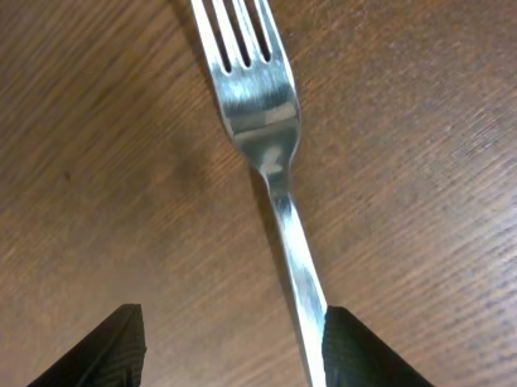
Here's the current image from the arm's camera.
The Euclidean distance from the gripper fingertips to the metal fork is three inches.
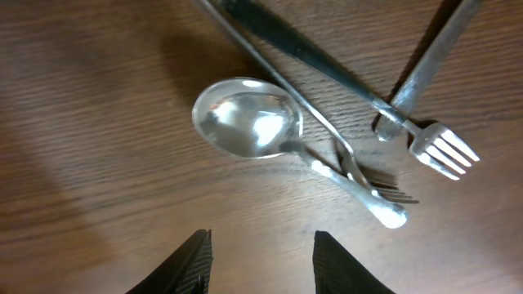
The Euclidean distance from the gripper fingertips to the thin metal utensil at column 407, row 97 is five inches.
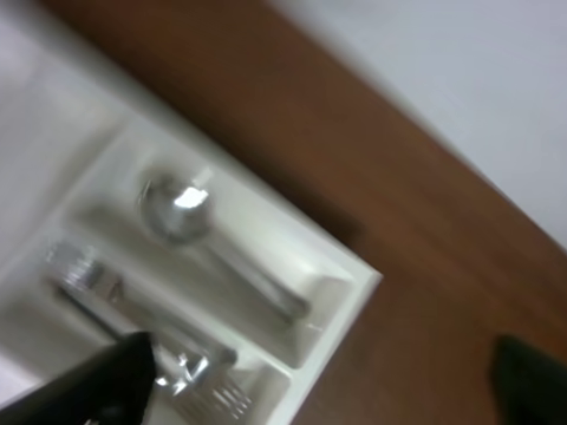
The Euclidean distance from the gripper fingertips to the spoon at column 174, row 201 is twelve inches.
